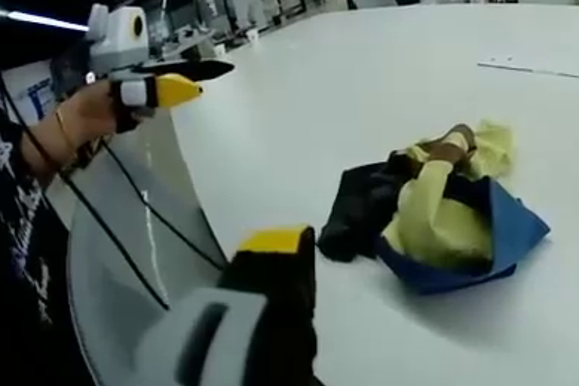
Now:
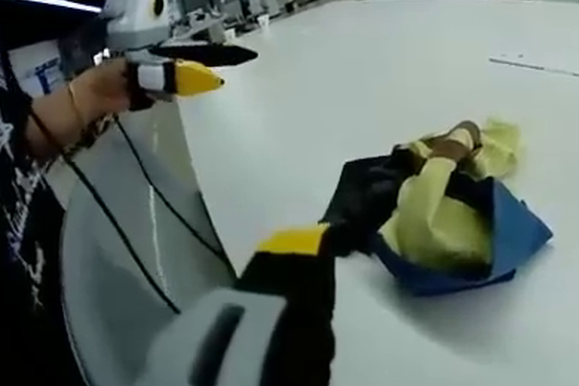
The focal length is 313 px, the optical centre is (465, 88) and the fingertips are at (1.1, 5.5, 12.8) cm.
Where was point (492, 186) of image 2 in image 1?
[489, 185]
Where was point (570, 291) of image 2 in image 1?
[570, 284]
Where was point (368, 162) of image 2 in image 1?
[367, 169]
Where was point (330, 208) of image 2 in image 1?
[332, 216]
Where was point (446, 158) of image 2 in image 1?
[443, 160]
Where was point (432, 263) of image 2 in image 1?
[435, 262]
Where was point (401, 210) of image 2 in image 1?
[402, 212]
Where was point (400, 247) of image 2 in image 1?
[403, 247]
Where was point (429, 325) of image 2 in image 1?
[436, 322]
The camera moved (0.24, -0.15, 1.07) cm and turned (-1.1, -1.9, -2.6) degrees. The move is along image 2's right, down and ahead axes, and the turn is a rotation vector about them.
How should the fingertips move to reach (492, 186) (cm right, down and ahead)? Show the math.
In image 1: (489, 185)
Lens distortion: small
Without the rotation = (489, 185) rotated by (1.1, 1.9, 2.6) degrees = (495, 180)
Shift in y = 180 − 186 = -6 px, too small to triangulate
Estimated depth ≈ 23.6 cm
Right of the camera ≈ 2.1 cm
Down from the camera ≈ 7.7 cm
Offset = (right, down, depth) − fingertips = (2.1, 7.7, 23.6) − (1.1, 5.5, 12.8) = (1.0, 2.2, 10.8) cm
Between the fingers? no
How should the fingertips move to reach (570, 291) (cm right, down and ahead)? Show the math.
In image 1: (570, 284)
Lens distortion: too large to triangulate
Estimated depth ≈ 19.8 cm
Right of the camera ≈ 8.3 cm
Down from the camera ≈ 16.0 cm
Offset = (right, down, depth) − fingertips = (8.3, 16.0, 19.8) − (1.1, 5.5, 12.8) = (7.2, 10.5, 7.0) cm
Between the fingers? no
